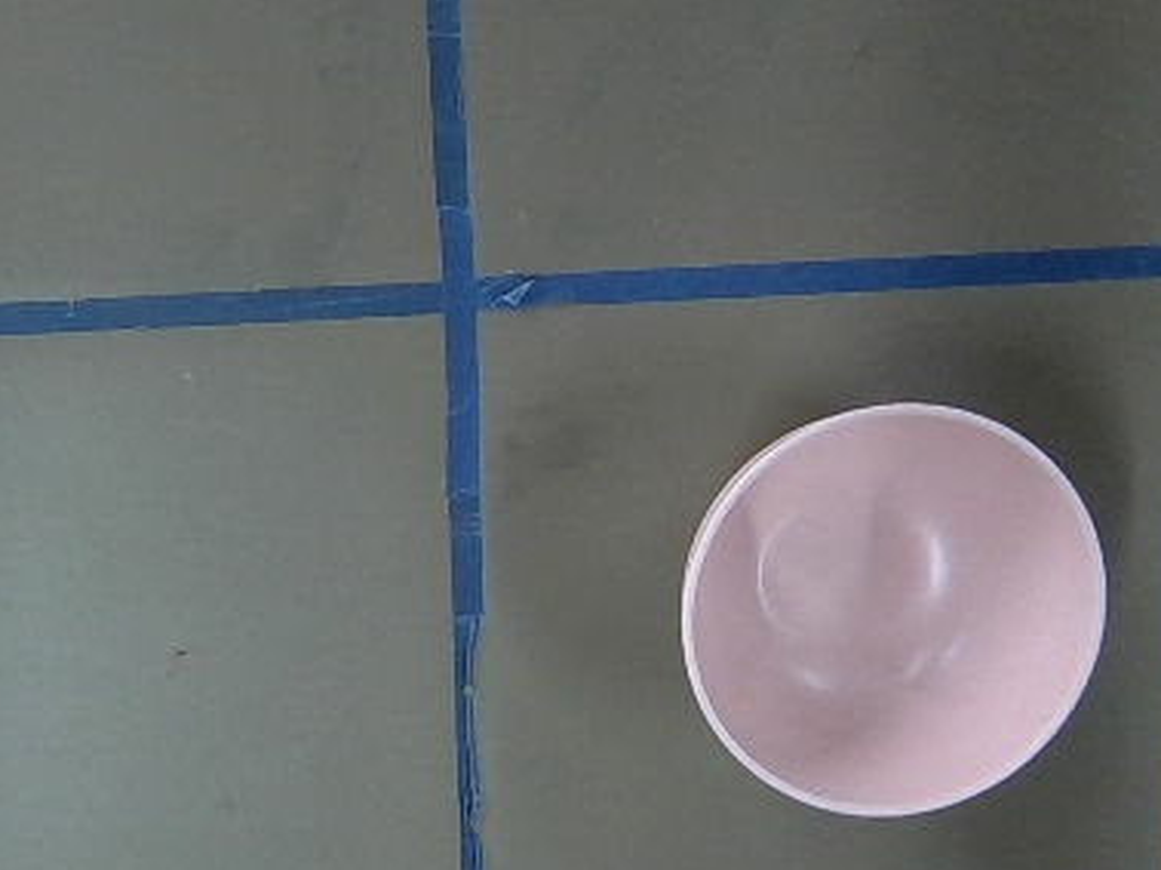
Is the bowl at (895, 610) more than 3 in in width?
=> yes
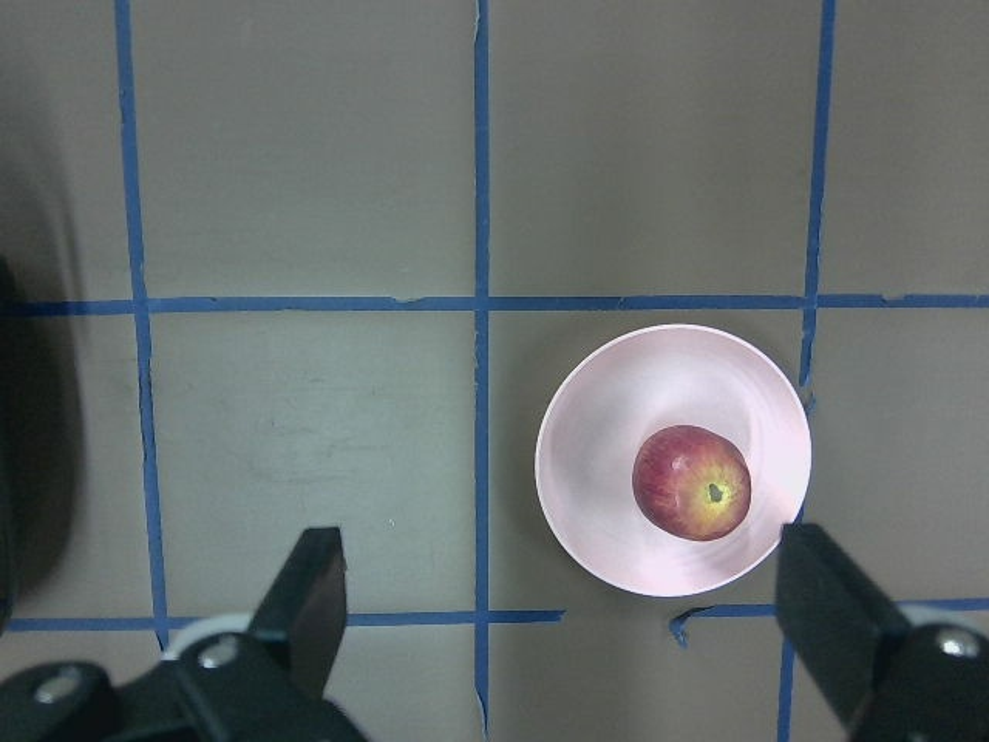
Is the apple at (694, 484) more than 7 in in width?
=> no
